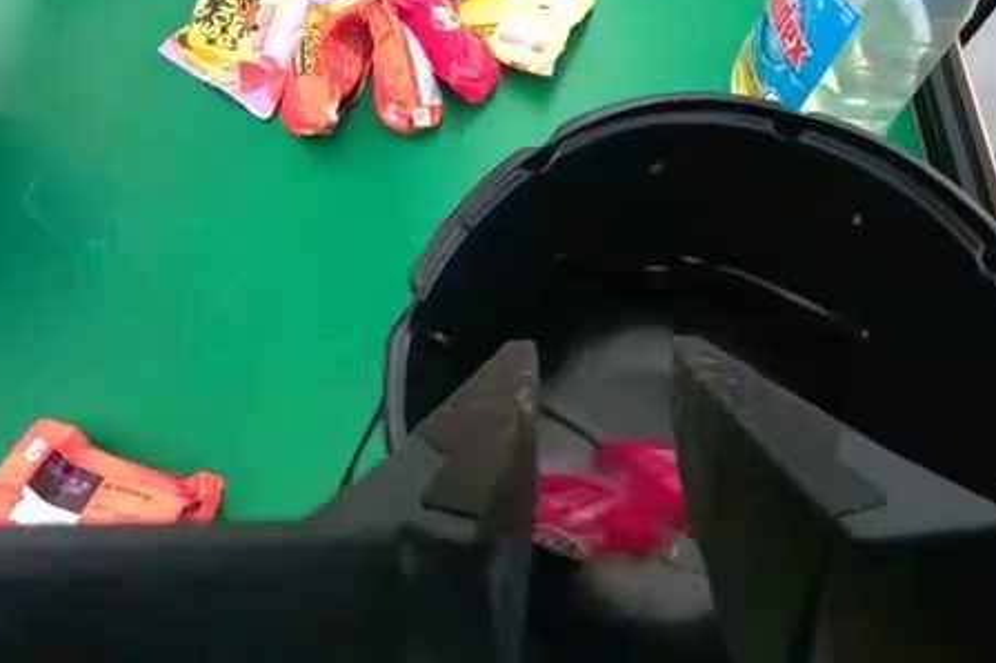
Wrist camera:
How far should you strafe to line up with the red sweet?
0.019 m right
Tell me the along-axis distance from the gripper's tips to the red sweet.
0.123 m
